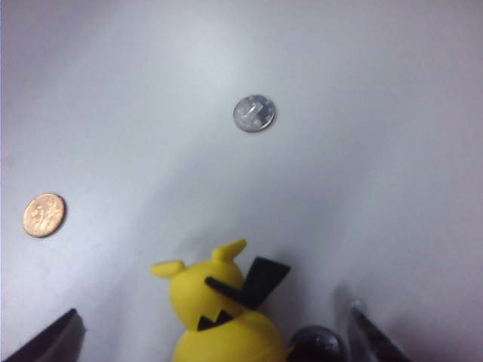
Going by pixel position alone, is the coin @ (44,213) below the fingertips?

no

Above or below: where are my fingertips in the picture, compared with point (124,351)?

above

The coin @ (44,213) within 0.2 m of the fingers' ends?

yes

